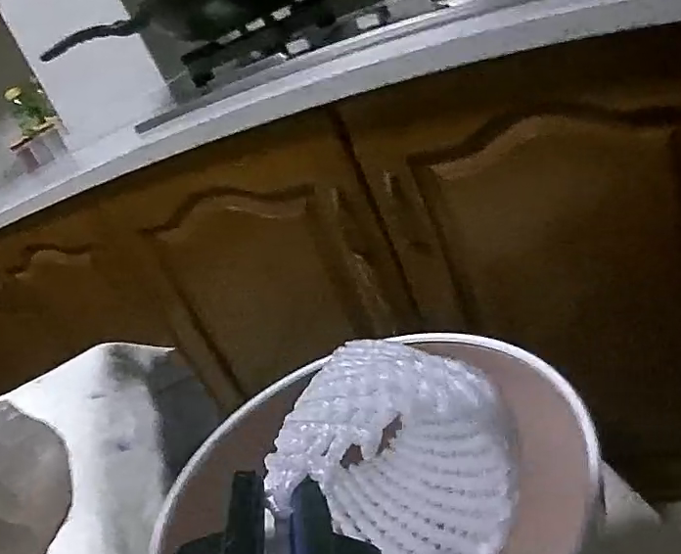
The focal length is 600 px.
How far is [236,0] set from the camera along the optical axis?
2.822 feet

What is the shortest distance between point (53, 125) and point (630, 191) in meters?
1.24

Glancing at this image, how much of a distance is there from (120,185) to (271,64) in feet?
0.93

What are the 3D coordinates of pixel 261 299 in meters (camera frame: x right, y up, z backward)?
(-0.114, -0.032, -0.870)

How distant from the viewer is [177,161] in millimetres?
782

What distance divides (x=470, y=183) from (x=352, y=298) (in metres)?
0.24

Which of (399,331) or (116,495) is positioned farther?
(399,331)

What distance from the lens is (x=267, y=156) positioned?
2.379 ft

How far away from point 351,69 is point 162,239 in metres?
0.42

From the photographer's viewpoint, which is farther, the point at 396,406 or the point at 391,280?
the point at 391,280

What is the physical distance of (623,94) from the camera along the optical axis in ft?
1.73

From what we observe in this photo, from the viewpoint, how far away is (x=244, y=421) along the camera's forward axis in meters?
0.30

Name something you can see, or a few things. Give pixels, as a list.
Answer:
- white foam fruit net (409, 465)

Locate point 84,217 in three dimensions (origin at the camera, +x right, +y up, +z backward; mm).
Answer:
(-412, 102, -916)

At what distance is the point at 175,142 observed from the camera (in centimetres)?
75.0

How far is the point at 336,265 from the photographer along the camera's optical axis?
78.3cm

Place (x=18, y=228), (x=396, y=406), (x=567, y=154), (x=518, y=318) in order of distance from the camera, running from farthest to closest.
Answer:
(x=18, y=228), (x=518, y=318), (x=567, y=154), (x=396, y=406)

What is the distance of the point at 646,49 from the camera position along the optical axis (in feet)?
1.62
